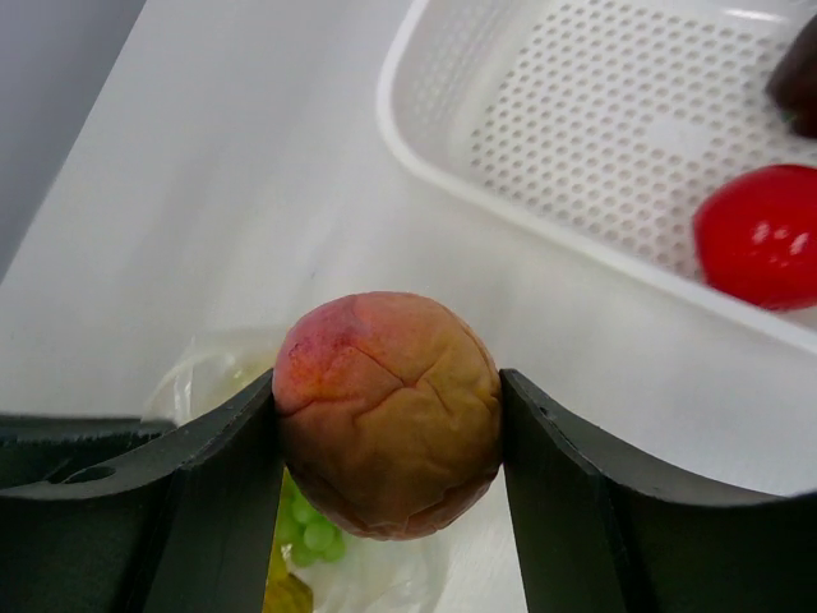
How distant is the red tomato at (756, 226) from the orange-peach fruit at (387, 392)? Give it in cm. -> Approx. 23.7 cm
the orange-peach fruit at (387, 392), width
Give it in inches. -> Approx. 2.1 in
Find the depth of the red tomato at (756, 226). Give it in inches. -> Approx. 9.9 in
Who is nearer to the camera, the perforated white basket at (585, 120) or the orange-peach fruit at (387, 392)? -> The orange-peach fruit
